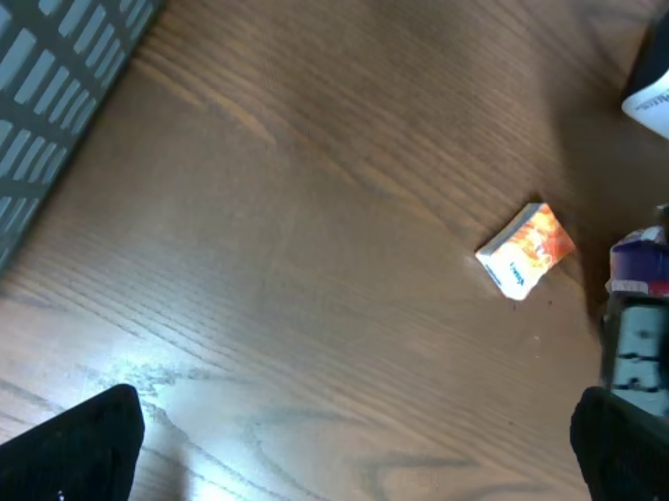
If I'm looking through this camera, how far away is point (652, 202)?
438 millimetres
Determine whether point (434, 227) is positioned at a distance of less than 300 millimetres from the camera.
no
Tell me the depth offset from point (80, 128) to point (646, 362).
-78 millimetres
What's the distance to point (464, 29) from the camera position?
395 millimetres
